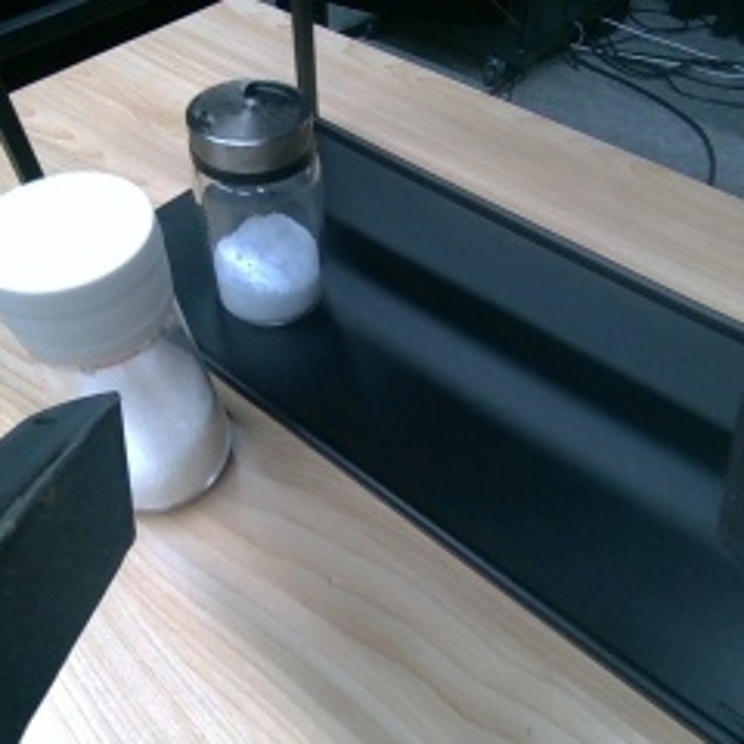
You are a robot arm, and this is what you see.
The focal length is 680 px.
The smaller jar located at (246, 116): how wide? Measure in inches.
~2.1 inches
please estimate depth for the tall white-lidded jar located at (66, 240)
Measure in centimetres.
~20.1 centimetres
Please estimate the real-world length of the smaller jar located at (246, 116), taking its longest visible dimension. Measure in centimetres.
~11.3 centimetres
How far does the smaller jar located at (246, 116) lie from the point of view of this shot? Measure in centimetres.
~28.0 centimetres
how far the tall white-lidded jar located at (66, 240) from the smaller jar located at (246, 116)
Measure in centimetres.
~11.2 centimetres
